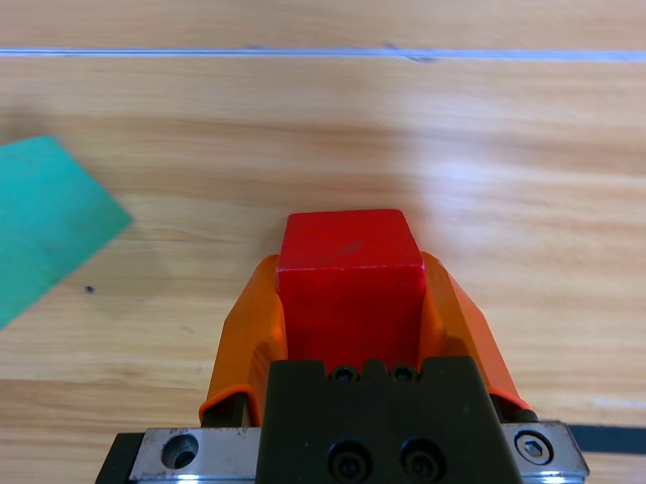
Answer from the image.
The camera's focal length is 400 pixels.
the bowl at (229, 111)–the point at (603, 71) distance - no bowl visible
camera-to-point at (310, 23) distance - 116 mm
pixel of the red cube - (348, 287)
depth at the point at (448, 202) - 138 mm
